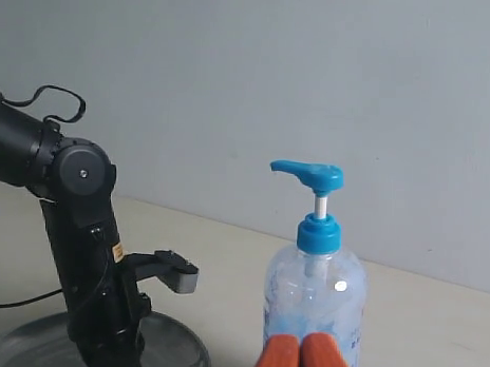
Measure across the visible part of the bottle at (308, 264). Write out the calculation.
Actual span: about 7.8 cm
Endpoints: (271, 263), (364, 267)
Span in the image = sqrt((364 - 271)^2 + (267 - 263)^2) = 93 px
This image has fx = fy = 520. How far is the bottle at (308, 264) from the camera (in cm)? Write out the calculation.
Depth = focal length * actual span / span in the image = 520 * 7.8 / 93 = 43.6 cm
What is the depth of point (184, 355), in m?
0.58
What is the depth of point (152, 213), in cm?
92.1
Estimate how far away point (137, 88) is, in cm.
86.0
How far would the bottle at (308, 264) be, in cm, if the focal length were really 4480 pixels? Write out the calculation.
Depth = focal length * actual span / span in the image = 4480 * 7.8 / 93 = 375.7 cm
